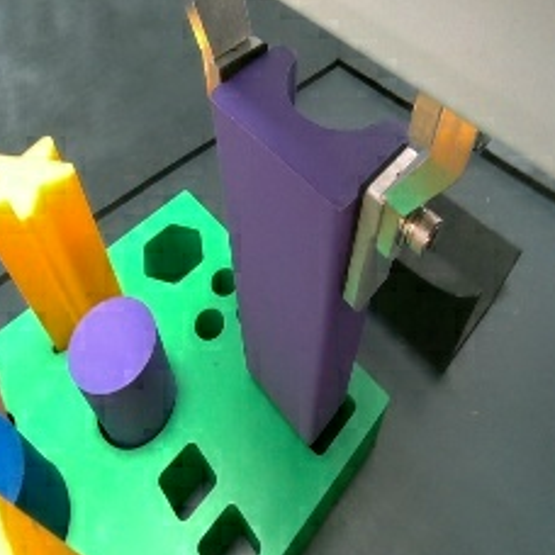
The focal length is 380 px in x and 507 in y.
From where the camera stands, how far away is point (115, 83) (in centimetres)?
41.7

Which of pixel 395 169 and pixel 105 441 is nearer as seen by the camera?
pixel 395 169

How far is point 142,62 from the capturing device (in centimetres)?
43.0

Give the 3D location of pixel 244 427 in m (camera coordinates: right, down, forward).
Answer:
(-0.021, 0.071, 0.240)

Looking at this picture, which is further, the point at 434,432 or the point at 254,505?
the point at 434,432

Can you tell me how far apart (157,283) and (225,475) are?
0.131 meters

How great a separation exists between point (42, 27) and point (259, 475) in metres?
0.393

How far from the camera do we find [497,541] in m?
0.248

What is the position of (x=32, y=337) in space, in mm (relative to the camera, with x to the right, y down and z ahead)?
(-181, 33, 277)

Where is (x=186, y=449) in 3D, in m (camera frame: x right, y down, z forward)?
(-0.058, 0.081, 0.236)

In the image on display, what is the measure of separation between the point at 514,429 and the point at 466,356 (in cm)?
5.4

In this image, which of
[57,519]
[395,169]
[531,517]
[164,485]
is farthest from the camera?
[531,517]

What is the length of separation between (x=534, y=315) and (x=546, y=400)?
0.065 m

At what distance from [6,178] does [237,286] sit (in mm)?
137

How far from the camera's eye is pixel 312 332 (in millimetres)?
152

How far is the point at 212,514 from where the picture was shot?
21.4 centimetres

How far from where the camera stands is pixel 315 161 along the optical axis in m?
0.116

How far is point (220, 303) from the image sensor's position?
289 mm

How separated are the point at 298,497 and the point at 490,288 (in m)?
0.234

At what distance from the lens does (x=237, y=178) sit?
0.143 m

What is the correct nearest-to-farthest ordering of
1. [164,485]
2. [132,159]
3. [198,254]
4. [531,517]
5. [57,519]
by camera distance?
1. [57,519]
2. [164,485]
3. [531,517]
4. [198,254]
5. [132,159]

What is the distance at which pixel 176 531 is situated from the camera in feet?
0.686

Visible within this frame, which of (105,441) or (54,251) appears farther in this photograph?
(105,441)
